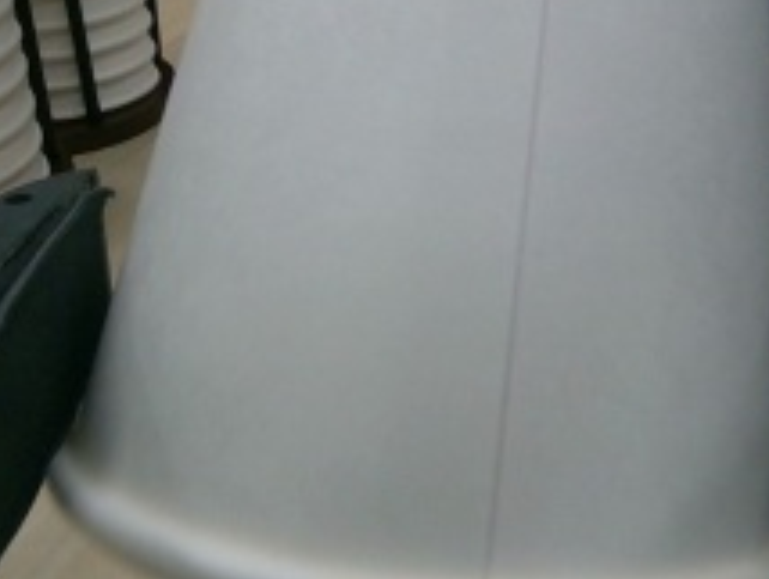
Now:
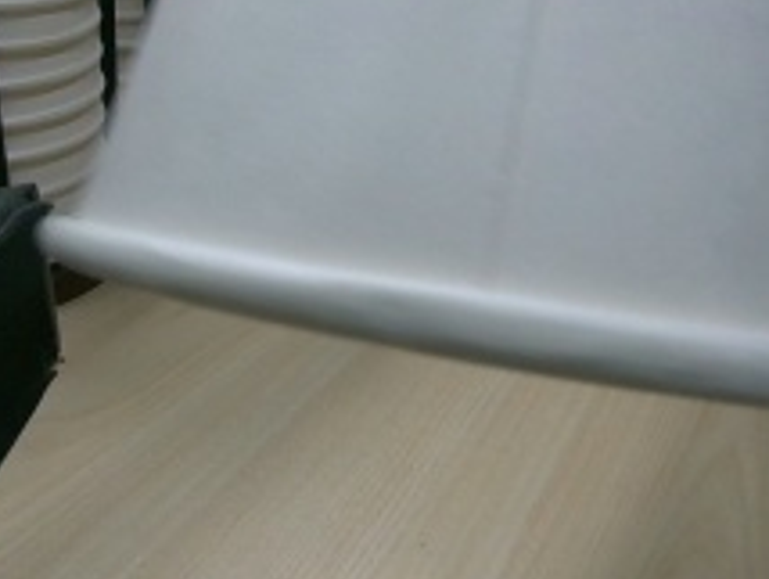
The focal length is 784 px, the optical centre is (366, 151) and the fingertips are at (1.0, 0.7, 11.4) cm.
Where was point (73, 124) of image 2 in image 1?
out of view
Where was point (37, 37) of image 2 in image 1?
out of view
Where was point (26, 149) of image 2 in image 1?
out of view
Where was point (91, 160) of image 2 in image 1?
[17, 114]
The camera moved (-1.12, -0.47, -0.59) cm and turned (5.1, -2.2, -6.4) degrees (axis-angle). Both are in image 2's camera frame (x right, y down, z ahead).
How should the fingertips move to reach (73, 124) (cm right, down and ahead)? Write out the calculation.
In image 1: out of view, so can't triangulate
Estimated depth ≈ 28.2 cm
Right of the camera = (x - centre x) · depth / focal length = (73 - 366) · 28.2 / 784 = -10.5 cm
Down from the camera = (y - centre y) · depth / focal length = (124 - 151) · 28.2 / 784 = -1.0 cm
From the fingertips = (right, down, depth) - fingertips = (-10.5, -1.0, 28.2) - (1.0, 0.7, 11.4) = (-11.5, -1.7, 16.8) cm
If I closed now, would that point be between the fingertips? no
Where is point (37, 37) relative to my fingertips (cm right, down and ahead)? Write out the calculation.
In image 1: out of view, so can't triangulate
Estimated depth ≈ 25.9 cm
Right of the camera = (x - centre x) · depth / focal length = (37 - 366) · 25.9 / 784 = -10.9 cm
Down from the camera = (y - centre y) · depth / focal length = (37 - 151) · 25.9 / 784 = -3.8 cm
From the fingertips = (right, down, depth) - fingertips = (-10.9, -3.8, 25.9) - (1.0, 0.7, 11.4) = (-11.9, -4.5, 14.5) cm
If I closed now, would that point be between the fingertips? no
